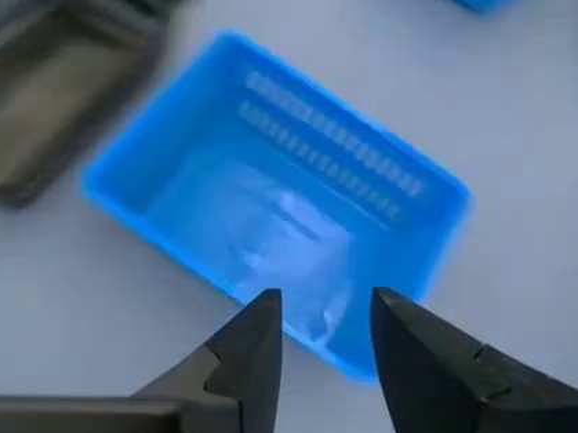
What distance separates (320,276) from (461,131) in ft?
0.49

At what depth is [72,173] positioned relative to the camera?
0.827 ft

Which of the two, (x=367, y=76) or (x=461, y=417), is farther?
(x=367, y=76)

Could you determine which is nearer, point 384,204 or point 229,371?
point 229,371

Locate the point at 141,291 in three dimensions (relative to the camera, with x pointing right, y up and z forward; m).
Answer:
(-0.079, -0.040, 0.237)

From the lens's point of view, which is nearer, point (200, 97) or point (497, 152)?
point (200, 97)

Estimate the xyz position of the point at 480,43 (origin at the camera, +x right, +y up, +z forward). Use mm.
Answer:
(148, 133, 348)

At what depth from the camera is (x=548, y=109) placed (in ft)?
1.11

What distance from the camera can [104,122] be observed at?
0.864ft

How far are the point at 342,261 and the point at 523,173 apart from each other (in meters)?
0.15

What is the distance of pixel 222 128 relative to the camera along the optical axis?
0.904ft

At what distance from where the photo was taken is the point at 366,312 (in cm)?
25.1

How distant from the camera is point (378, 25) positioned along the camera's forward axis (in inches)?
13.18

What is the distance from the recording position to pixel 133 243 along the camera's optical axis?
24.5cm

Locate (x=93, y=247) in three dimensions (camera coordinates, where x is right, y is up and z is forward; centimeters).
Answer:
(-10.6, -1.7, 24.0)

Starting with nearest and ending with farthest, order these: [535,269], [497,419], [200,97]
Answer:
[497,419]
[200,97]
[535,269]

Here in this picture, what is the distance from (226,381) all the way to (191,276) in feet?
0.62

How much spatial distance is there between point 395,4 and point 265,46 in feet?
0.37

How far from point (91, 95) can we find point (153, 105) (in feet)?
0.15

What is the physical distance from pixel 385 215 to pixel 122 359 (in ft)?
0.55

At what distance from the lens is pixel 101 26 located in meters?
0.28

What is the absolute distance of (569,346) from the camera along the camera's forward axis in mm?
272

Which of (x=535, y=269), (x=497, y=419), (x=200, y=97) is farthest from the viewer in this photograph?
(x=535, y=269)
